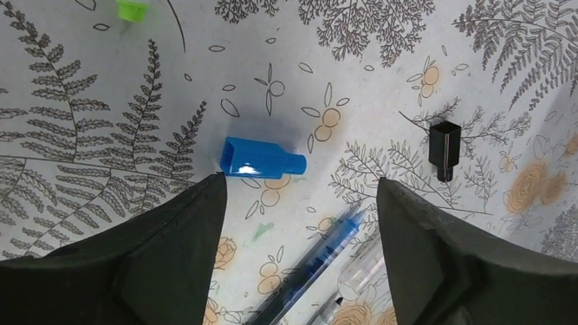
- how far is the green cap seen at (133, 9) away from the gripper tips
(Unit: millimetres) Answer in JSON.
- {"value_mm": 85}
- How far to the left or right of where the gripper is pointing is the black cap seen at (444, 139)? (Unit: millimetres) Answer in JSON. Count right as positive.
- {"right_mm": 77}
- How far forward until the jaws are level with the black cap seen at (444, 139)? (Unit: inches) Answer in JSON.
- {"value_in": 1.8}
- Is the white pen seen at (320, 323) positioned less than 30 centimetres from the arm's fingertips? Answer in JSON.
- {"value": true}
